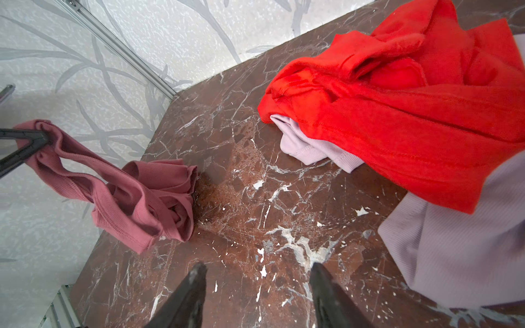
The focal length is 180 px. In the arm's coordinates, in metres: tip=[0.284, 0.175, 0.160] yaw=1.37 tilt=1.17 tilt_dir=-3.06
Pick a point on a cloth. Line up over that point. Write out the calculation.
Cloth: at (148, 204)
Where the gripper would land: (331, 287)
Offset right in the image ≈ -0.202 m
Offset up in the image ≈ 0.098 m
Image right, in the arm's axes = (cos(yaw), sin(yaw)) = (cos(1.37), sin(1.37)) = (0.199, 0.980)
Image up, in the arm's axes = (-sin(yaw), cos(yaw)) = (-0.980, 0.199)
Move = offset right × image right + offset up × image up = -0.202 × (0.199, 0.980) + 0.098 × (-0.980, 0.199) = (-0.136, -0.178) m
Target = tip + move = (0.284, 0.175) + (-0.136, -0.178) = (0.148, -0.003) m
Distance to move = √((-0.136)² + (-0.178)²) = 0.224 m
Lined up already (within 0.02 m)? 0.224 ≥ 0.02, so no
